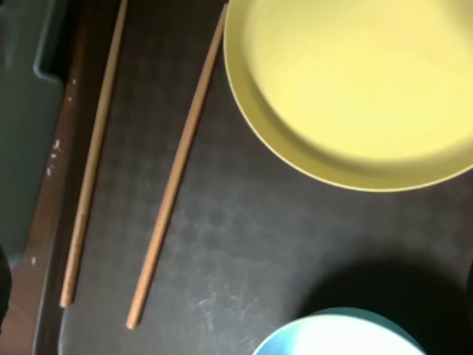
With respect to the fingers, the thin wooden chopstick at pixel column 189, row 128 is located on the left.
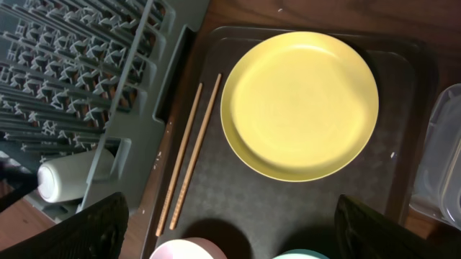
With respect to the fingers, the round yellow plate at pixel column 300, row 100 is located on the right.
